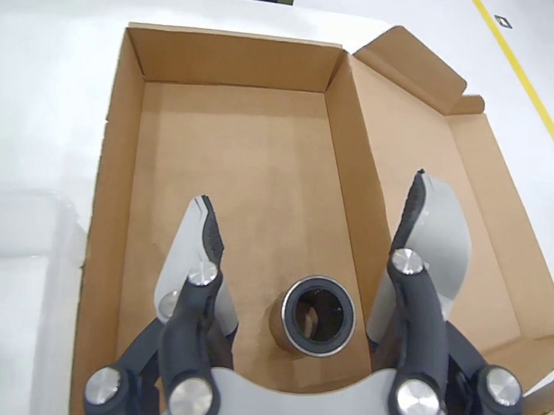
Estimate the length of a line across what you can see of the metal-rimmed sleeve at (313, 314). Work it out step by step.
Actual span ≈ 5.0 cm
Endpoints: (302, 353), (326, 276)
Span in the image = sqrt((326 - 302)^2 + (353 - 276)^2) = 81 px
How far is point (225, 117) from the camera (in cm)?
32.2
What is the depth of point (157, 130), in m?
0.298
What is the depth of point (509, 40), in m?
1.855
